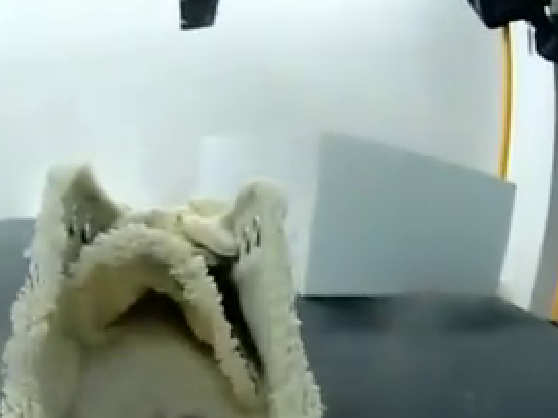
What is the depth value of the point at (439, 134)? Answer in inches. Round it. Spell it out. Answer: fifty-four inches
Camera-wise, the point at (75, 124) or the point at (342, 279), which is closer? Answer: the point at (342, 279)
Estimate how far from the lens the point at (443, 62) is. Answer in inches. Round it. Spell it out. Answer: fifty-two inches
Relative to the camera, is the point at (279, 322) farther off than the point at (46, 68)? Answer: no
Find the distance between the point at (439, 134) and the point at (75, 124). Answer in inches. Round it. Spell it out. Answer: forty-five inches
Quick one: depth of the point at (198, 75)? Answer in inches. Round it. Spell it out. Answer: forty-eight inches
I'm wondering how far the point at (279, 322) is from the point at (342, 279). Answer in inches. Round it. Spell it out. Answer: eleven inches
